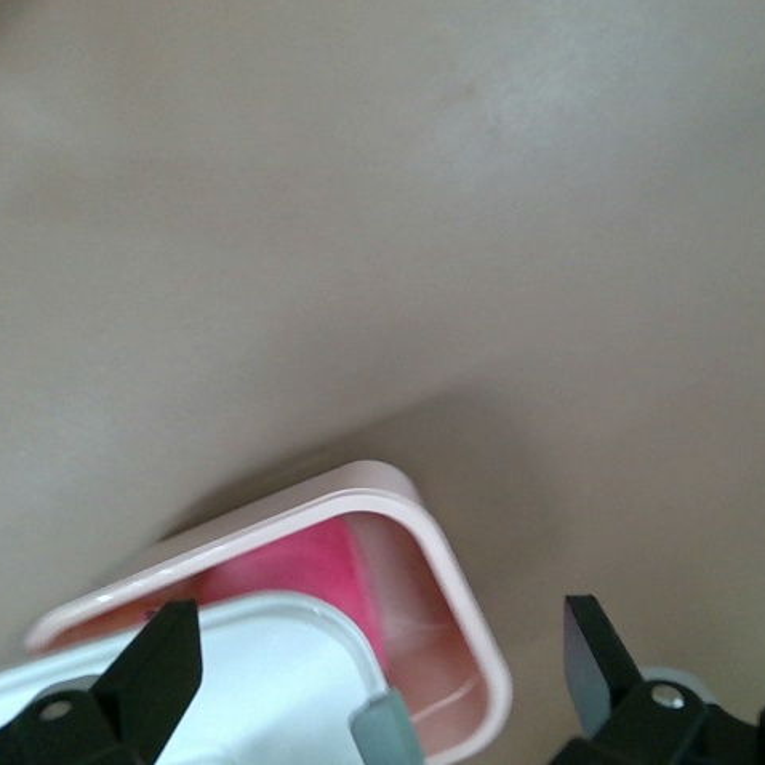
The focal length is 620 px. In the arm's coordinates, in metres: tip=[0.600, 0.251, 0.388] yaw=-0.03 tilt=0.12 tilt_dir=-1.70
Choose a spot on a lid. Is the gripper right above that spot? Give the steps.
Lid: pixel (295, 692)
Where the gripper would land: (412, 350)
Gap right in the image ≈ -0.053 m
Gap up in the image ≈ -0.120 m
Image right, in the arm's axes = (cos(yaw), sin(yaw)) = (cos(-0.03), sin(-0.03)) = (1.000, -0.030)
Image up, in the arm's axes = (-sin(yaw), cos(yaw)) = (0.030, 1.000)
Move = gap right * image right + gap up * image up = -0.053 * (1.000, -0.030) + (-0.120) * (0.030, 1.000) = (-0.057, -0.118) m
Target = tip + move = (0.600, 0.251) + (-0.057, -0.118) = (0.543, 0.133) m
Distance to move = sqrt((-0.057)^2 + (-0.118)^2) = 0.131 m
Lined up (within 0.02 m)? 0.131 >= 0.02, so no
